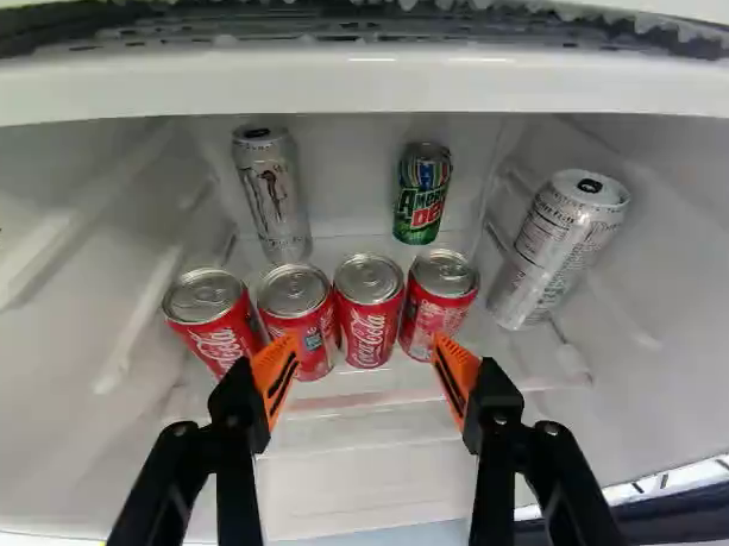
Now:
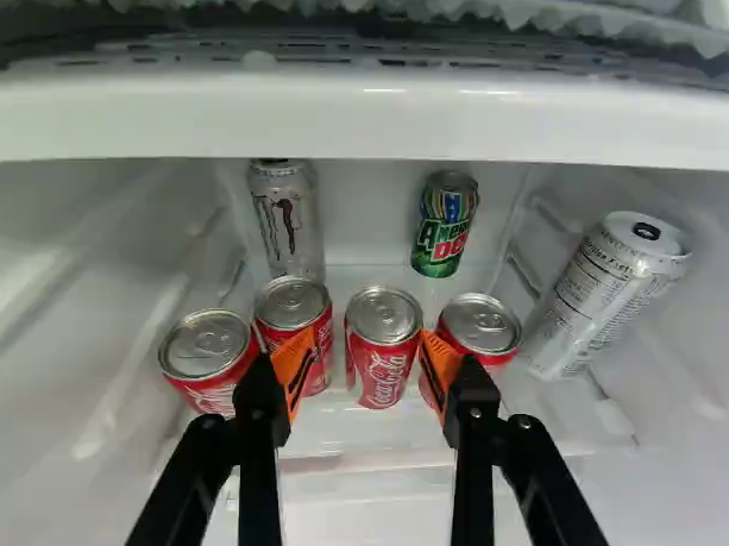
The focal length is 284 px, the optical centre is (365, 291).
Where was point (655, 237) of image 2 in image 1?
[597, 190]
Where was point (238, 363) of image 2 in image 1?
[232, 310]
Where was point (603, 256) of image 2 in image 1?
[549, 209]
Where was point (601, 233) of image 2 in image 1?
[548, 189]
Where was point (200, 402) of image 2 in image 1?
[201, 346]
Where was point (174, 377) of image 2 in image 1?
[177, 322]
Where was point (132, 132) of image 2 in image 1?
[140, 97]
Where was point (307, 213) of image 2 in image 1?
[290, 184]
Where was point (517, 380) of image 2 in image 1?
[489, 331]
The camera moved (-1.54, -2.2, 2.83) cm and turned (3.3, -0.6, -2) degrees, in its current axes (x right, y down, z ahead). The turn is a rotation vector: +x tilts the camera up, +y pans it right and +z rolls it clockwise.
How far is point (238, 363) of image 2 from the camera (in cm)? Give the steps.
Same point in image 1: (232, 310)
Lens distortion: small
Corrected for the turn = (232, 310) rotated by (-3.3, 0.6, 2) degrees = (234, 322)
Shift in y = 322 - 363 = -41 px
Pixels from centre = 322 - 291 = 31 px
Depth = (focal length * move down - pixels from centre * move ahead) / shift = (284 * (-2.2) - 31 * 2.83) / (-41) = (-624.8 - 87.73) / (-41) = -712.53 / (-41) = 17.4 cm
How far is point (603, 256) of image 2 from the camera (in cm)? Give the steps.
Same point in image 1: (549, 209)
Lens distortion: small
Corrected for the turn = (549, 209) rotated by (-3.3, 0.6, 2) degrees = (553, 232)
Shift in x = 553 - 603 = -50 px
Pixels from centre = 553 - 365 = 188 px
Depth = (focal length * move right - pixels from centre * move ahead) / shift = (284 * (-1.54) - 188 * 2.83) / (-50) = (-437.36 - 532.04) / (-50) = -969.4 / (-50) = 19.4 cm
